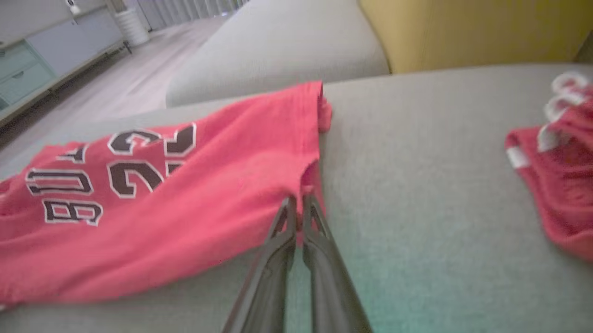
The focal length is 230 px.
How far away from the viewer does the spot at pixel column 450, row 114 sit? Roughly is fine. Around 23 cm.
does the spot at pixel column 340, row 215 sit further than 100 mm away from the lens Yes.
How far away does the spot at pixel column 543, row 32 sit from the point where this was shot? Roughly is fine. Around 35 cm.
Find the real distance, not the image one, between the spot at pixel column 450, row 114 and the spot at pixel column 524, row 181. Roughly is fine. Around 10 cm.
